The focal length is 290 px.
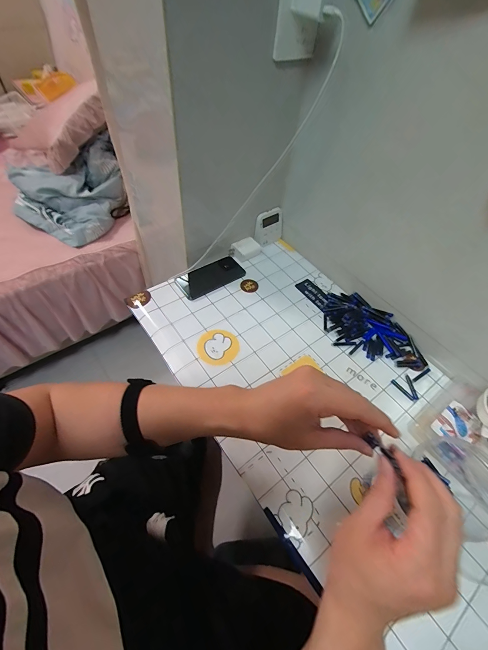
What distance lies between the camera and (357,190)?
59.1 cm

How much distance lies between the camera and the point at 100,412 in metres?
0.32

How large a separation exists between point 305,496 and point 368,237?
0.50 meters

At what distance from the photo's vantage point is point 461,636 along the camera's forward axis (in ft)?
1.15

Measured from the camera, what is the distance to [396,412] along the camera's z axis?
51.0 centimetres

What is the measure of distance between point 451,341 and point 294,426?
46.8 centimetres

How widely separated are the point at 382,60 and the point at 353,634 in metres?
0.69

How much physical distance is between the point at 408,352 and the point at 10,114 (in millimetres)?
2324

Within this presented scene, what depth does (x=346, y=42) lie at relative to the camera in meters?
0.45

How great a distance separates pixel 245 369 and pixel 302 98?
522mm

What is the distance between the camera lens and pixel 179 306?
1.998ft

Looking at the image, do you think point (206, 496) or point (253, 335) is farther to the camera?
point (206, 496)

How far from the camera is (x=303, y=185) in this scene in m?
0.67

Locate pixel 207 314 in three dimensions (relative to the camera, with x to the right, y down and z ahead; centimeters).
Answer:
(-7.5, -2.1, 60.2)

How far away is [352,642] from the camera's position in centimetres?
23.0

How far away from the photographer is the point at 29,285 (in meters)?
0.94

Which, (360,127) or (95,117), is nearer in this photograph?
(360,127)

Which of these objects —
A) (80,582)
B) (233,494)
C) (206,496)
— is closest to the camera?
(80,582)

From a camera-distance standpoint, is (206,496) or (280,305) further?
(206,496)

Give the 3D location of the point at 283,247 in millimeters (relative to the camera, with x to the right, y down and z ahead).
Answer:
(102, -199, 751)

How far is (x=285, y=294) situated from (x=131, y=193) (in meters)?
0.82

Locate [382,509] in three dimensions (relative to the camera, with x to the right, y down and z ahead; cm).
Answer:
(12.0, 16.1, 25.5)

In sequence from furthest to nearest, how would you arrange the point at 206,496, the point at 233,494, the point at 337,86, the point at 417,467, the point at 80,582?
the point at 233,494
the point at 206,496
the point at 337,86
the point at 80,582
the point at 417,467
